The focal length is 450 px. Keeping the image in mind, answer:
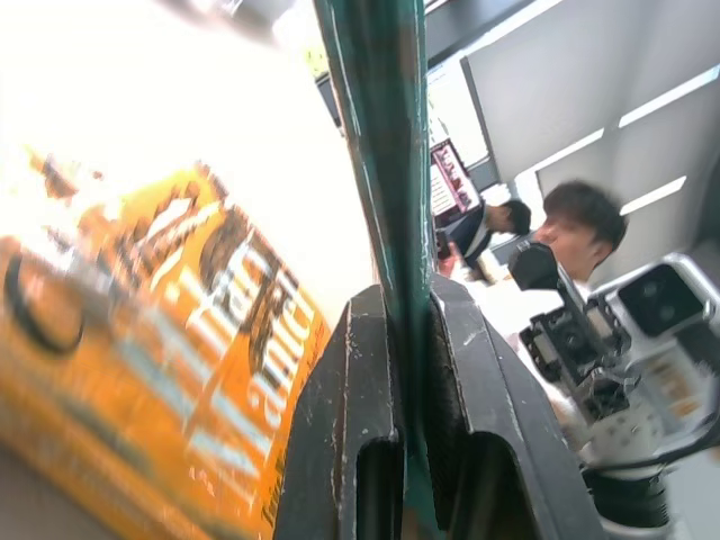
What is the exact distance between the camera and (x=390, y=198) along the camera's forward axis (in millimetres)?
63

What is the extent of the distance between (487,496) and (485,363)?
18 mm

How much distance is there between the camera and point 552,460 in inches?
2.22

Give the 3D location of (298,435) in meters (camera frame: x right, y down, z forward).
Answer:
(-0.008, 0.023, 0.061)

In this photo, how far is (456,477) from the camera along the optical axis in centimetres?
6.3

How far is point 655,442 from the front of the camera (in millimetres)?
262

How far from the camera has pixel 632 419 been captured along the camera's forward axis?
25.8cm

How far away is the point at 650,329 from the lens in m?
0.266

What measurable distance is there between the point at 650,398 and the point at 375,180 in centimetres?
27.3

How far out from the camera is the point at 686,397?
26.0 centimetres

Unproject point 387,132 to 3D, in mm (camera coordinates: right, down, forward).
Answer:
(4, -19, 61)

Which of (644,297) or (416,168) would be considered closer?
(416,168)

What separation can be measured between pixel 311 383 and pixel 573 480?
0.037 m

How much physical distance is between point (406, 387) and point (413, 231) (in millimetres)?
27

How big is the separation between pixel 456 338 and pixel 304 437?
0.088 feet

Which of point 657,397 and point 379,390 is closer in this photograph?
point 379,390

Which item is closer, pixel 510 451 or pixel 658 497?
pixel 510 451

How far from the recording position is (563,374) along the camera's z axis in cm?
25.6

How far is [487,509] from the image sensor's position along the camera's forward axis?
0.061 meters

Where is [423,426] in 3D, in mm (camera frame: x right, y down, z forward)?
(11, 27, 76)
